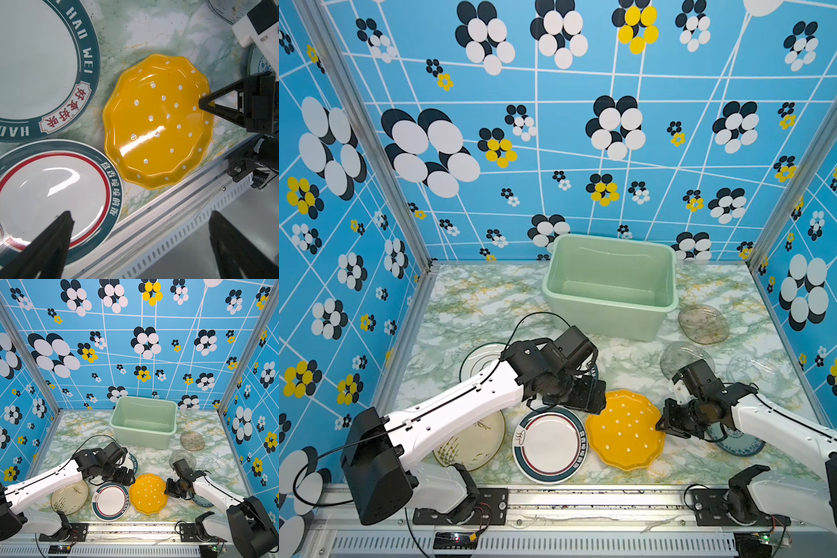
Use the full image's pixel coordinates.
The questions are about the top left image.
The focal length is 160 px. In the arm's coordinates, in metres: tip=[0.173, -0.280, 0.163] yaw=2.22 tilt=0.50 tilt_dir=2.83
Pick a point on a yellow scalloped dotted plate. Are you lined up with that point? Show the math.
Yellow scalloped dotted plate: at (158, 120)
Spot straight below the gripper: (97, 152)
Gap right in the picture ≈ 0.102 m
Gap up in the picture ≈ 0.035 m
Picture right, in the arm's axes = (cos(yaw), sin(yaw)) = (cos(2.22), sin(2.22)) = (-0.605, 0.797)
Picture up, in the arm's axes = (-sin(yaw), cos(yaw)) = (-0.797, -0.605)
Move = gap right * picture right + gap up * picture up = 0.102 * (-0.605, 0.797) + 0.035 * (-0.797, -0.605) = (-0.090, 0.060) m
New position = tip + move = (0.173, -0.280) + (-0.090, 0.060) = (0.083, -0.220) m
Length of the move = sqrt((-0.090)^2 + 0.060^2) = 0.108 m
Lined up (within 0.02 m)? 0.108 >= 0.02, so no
